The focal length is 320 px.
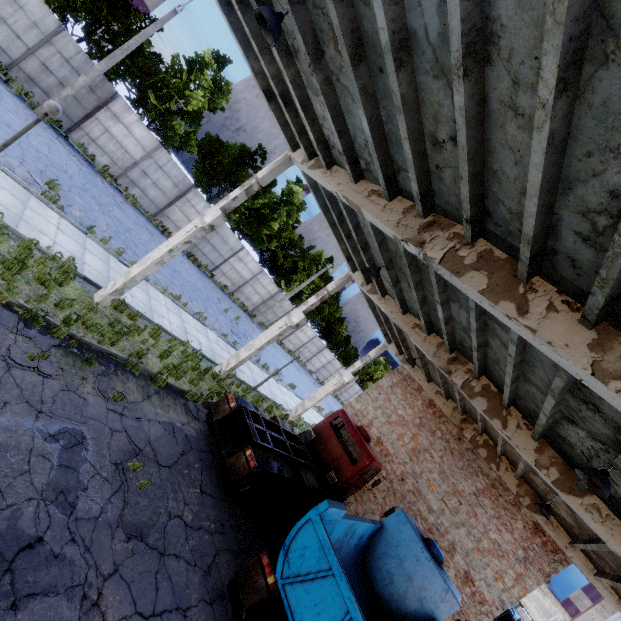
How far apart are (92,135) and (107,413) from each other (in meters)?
17.6

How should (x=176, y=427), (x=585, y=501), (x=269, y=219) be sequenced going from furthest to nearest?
(x=269, y=219), (x=176, y=427), (x=585, y=501)

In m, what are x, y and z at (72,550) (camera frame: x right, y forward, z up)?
(-3.84, 5.16, -3.87)

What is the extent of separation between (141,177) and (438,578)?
2431cm

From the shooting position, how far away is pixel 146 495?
23.0 ft

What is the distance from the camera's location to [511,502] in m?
13.9

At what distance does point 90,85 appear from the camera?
16551mm

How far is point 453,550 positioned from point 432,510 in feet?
5.20

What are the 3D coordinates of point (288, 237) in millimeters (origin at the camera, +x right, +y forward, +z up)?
(-2298, 33546, 7657)

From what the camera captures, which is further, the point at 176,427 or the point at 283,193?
the point at 283,193

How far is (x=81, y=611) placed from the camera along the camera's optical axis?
15.6 ft

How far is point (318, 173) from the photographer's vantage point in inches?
340

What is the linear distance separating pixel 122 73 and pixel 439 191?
21757 millimetres

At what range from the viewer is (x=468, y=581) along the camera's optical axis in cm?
1310

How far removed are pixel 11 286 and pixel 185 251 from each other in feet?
57.2

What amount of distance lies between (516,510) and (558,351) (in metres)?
13.8

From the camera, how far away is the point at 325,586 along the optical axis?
19.6 feet

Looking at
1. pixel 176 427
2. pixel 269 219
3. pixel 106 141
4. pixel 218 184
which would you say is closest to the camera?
pixel 176 427

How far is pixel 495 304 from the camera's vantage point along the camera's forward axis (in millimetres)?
4667

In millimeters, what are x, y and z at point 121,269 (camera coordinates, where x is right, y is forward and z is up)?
(-7726, 13102, 1680)

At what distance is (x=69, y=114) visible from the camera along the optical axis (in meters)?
16.9

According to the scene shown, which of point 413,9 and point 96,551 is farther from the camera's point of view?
point 96,551

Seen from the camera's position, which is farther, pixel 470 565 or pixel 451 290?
pixel 470 565
